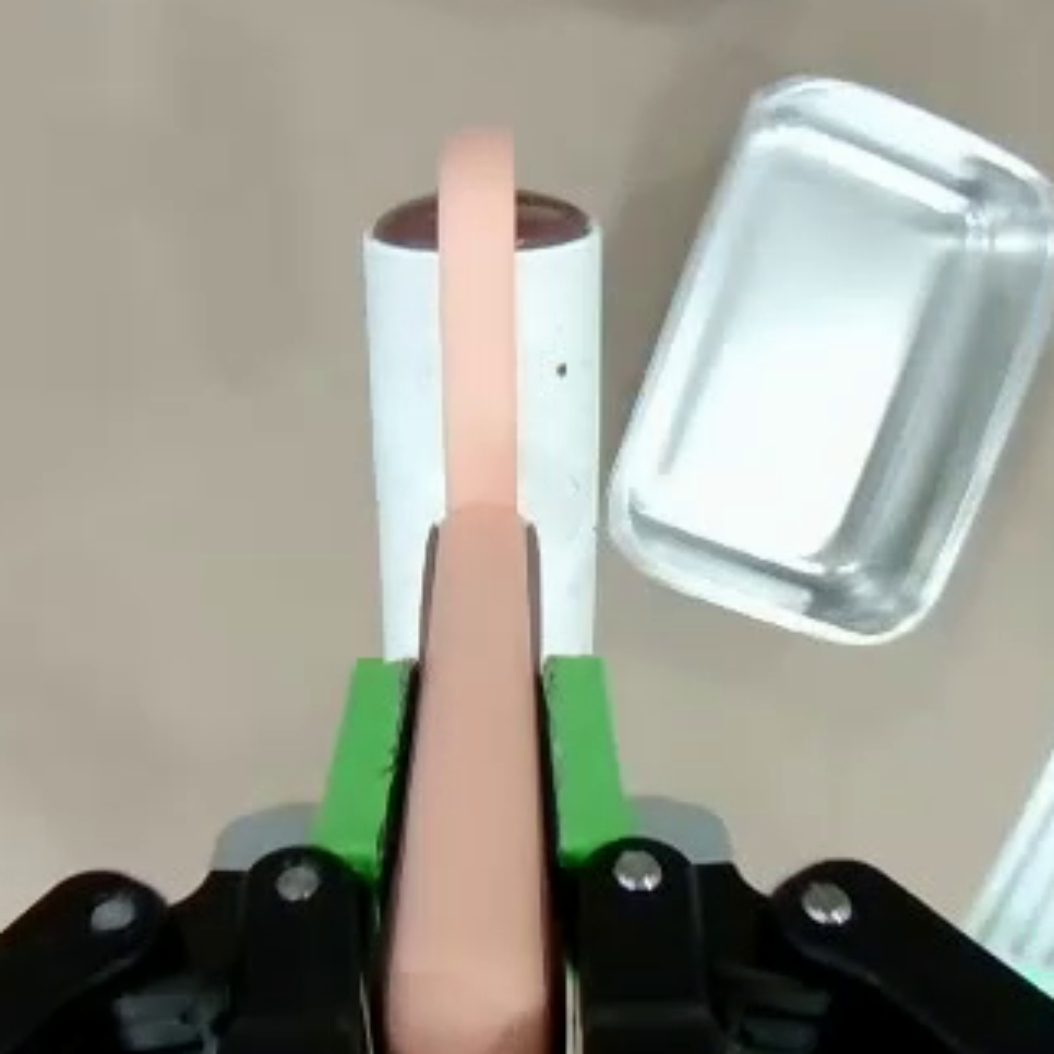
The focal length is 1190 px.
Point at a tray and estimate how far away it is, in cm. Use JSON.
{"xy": [865, 299], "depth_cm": 44.8}
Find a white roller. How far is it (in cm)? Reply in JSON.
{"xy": [561, 266], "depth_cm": 18.9}
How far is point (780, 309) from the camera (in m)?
0.45
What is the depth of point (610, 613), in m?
0.47
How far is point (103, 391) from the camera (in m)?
0.46
